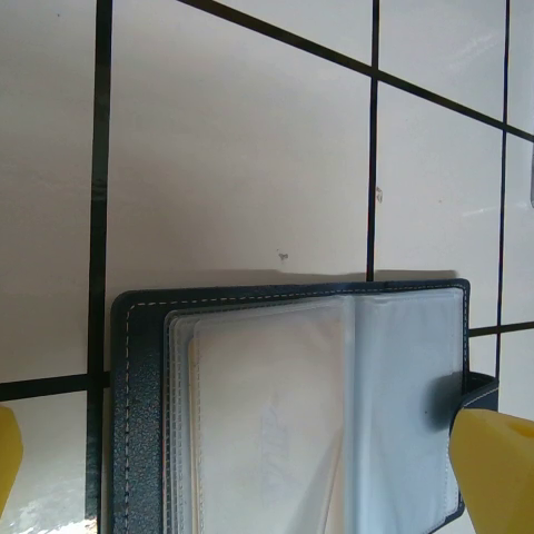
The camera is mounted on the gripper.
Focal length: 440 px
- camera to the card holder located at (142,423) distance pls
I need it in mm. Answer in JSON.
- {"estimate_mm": 105}
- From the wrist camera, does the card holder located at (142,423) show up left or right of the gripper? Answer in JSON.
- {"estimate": "left"}
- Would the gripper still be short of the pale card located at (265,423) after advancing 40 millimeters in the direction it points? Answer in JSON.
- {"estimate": false}
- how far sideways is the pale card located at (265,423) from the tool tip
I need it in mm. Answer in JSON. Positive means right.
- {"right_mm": 8}
